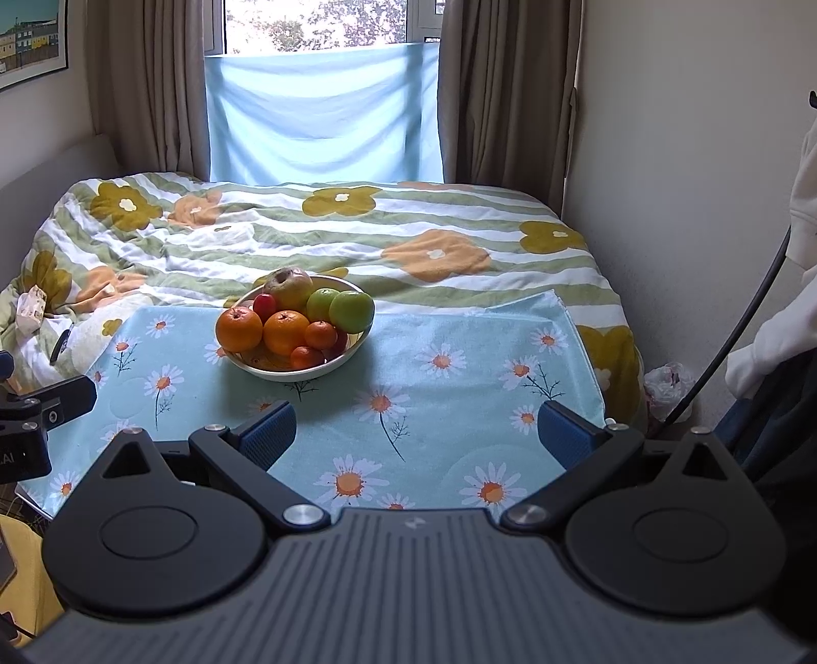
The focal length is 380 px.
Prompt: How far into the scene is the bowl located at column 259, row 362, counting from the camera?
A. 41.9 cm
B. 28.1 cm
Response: A.

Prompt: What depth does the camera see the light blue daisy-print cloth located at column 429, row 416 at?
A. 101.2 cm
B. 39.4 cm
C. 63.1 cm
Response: B.

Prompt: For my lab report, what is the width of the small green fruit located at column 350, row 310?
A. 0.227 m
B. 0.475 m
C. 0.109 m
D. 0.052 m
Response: D.

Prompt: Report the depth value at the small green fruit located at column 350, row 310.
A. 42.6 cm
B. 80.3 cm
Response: A.

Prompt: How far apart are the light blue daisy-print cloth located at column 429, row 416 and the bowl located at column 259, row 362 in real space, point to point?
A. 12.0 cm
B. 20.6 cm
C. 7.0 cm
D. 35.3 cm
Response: B.

